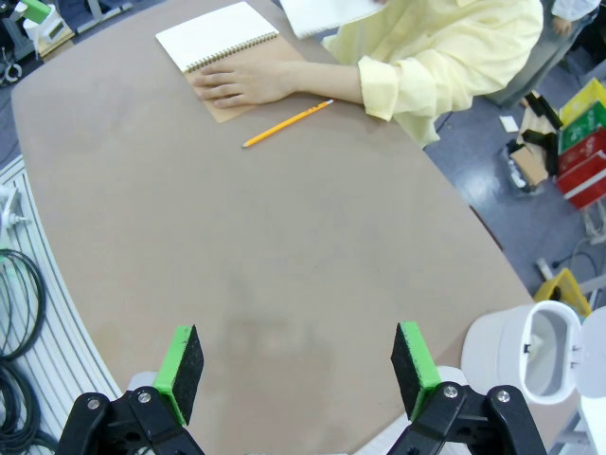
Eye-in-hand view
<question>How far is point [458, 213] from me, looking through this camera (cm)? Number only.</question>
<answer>53.1</answer>
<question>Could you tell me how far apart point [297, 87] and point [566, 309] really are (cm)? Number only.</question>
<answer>52.3</answer>
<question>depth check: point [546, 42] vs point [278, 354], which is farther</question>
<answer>point [546, 42]</answer>
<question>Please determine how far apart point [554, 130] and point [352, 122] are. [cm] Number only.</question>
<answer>233.2</answer>
